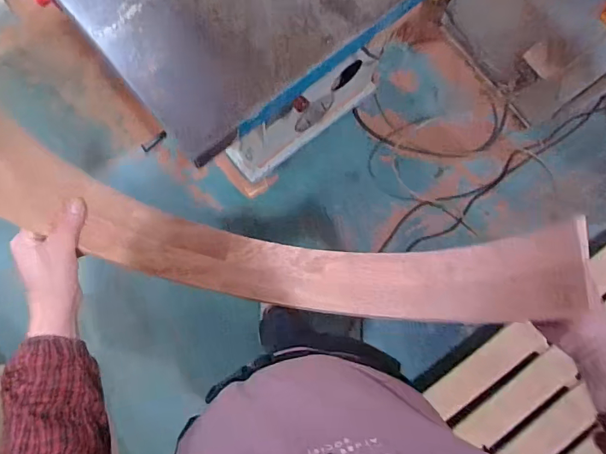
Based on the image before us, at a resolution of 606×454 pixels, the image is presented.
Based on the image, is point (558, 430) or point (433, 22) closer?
point (558, 430)

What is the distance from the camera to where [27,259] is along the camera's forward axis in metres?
0.461

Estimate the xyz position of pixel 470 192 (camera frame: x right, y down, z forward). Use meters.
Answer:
(0.599, -0.126, 1.633)

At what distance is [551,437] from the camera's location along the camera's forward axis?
4.593 ft

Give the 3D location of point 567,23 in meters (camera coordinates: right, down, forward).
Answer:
(0.706, -0.550, 1.221)

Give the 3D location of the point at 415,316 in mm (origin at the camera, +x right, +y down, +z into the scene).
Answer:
(140, 112, 570)

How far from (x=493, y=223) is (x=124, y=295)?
125.9 cm

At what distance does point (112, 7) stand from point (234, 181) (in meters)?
0.817

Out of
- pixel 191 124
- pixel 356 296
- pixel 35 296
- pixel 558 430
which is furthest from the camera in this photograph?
pixel 558 430

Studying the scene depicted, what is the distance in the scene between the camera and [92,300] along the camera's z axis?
4.409 ft

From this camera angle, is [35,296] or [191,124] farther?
[191,124]

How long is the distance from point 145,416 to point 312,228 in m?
0.809

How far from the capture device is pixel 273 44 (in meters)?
0.754

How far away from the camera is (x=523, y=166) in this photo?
1649 millimetres

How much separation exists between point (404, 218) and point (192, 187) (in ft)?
2.550

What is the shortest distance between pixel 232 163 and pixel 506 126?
1.006 metres

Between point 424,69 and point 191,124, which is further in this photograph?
point 424,69

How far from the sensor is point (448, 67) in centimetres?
170.9

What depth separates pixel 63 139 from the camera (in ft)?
5.332

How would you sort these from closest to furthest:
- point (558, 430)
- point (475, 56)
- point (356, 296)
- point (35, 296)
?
point (35, 296)
point (356, 296)
point (558, 430)
point (475, 56)

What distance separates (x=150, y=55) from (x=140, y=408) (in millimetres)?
1083

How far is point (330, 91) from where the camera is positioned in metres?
1.424

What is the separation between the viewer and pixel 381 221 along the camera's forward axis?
61.80 inches
